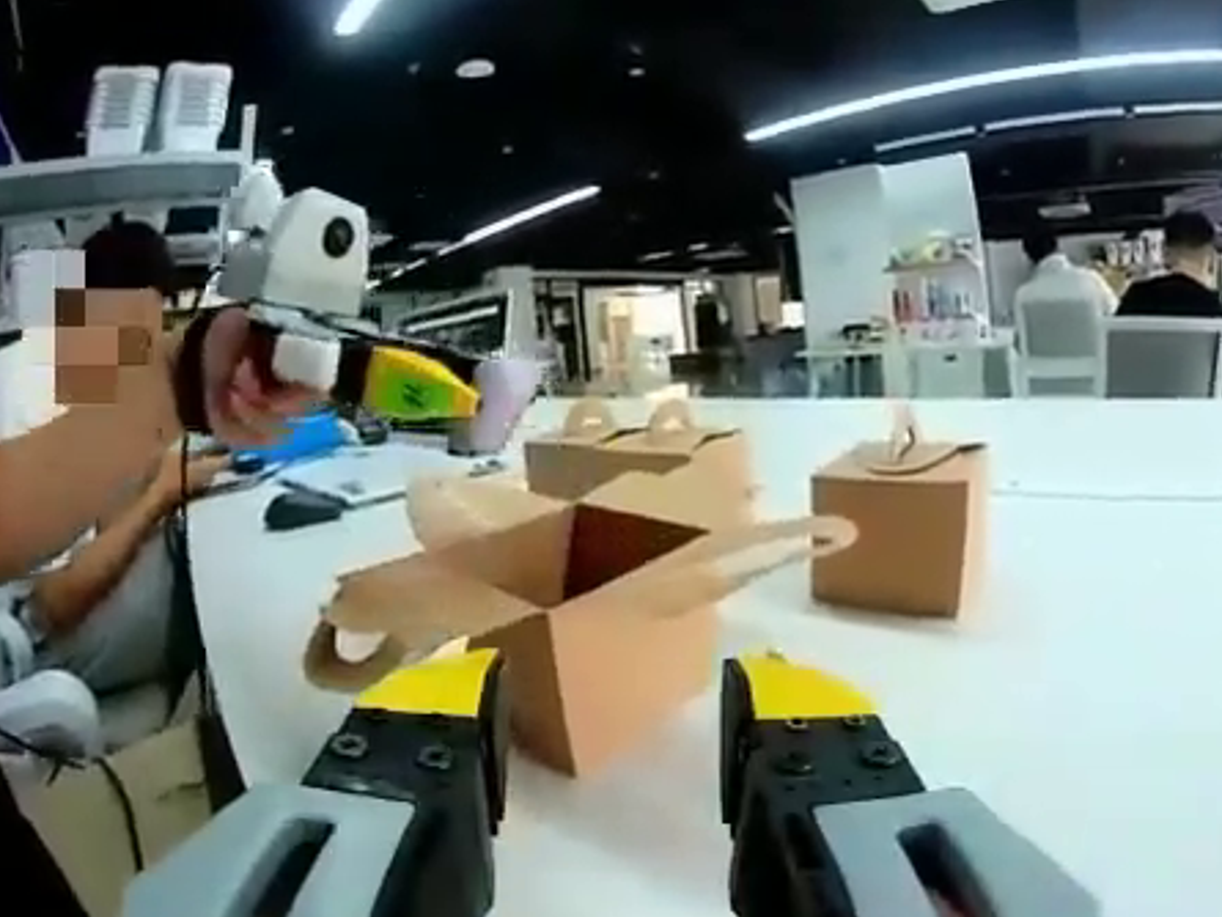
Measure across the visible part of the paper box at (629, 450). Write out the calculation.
True size: about 20.4 cm
Opposite edges: (525, 450), (748, 450)
Size in the image = 748 - 525 = 223 px
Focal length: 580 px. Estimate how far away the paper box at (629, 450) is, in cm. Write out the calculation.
Distance from the camera = focal length * true size / size in the image = 580 * 20.4 / 223 = 53.1 cm
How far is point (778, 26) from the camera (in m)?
2.665
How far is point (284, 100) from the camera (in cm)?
293.9
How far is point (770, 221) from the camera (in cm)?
538.2
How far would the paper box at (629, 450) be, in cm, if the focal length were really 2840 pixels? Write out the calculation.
Distance from the camera = focal length * true size / size in the image = 2840 * 20.4 / 223 = 259.8 cm
